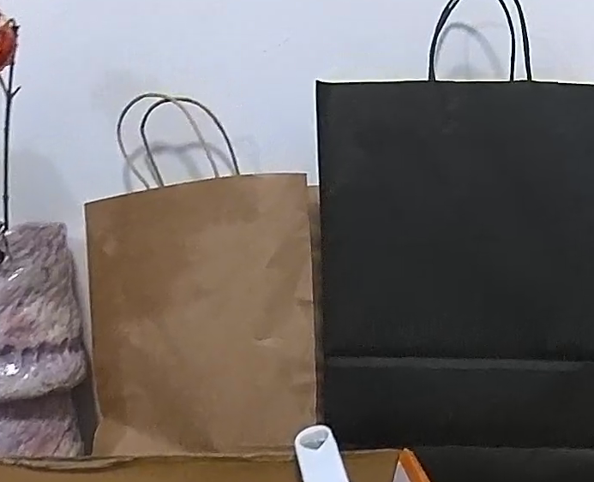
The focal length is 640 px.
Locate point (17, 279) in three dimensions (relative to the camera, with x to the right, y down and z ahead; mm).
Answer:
(-225, 24, 484)

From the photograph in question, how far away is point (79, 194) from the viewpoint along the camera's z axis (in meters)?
0.594

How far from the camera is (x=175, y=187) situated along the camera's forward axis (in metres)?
0.527

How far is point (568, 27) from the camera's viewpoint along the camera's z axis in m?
0.529

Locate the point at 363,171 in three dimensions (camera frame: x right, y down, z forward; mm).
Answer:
(47, -50, 450)

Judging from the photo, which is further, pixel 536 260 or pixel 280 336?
pixel 280 336

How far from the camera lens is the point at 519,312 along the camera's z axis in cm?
42.6

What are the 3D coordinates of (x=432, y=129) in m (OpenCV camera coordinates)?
(0.097, -0.083, 0.446)

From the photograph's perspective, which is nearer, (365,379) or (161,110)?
(365,379)

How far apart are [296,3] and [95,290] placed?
32.2 centimetres

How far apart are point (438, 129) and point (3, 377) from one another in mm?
388

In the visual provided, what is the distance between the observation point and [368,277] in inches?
17.50

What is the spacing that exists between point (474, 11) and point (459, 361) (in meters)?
0.320

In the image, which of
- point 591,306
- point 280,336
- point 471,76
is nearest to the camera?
point 591,306

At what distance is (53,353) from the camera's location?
0.500 meters

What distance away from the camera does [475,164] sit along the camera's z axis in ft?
1.438

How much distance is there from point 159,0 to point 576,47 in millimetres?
384

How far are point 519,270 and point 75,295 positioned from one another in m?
0.398

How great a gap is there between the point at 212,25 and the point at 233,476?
404mm

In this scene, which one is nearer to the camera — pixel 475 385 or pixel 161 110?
pixel 475 385

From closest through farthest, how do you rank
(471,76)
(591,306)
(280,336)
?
(591,306) → (280,336) → (471,76)

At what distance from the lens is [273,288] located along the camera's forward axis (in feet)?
1.631

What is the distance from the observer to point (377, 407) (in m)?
0.436
